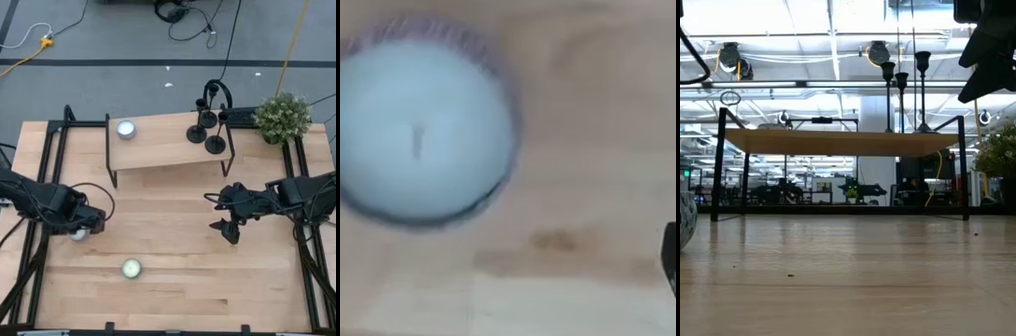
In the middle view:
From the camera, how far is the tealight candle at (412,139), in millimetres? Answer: Roughly 132 mm.
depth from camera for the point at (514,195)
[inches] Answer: About 7.3 in.
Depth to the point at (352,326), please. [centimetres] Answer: It's 21.4 cm away.
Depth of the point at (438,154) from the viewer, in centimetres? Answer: It's 13.5 cm away.
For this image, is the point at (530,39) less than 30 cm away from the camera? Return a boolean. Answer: true
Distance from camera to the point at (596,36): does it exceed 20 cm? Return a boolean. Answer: false
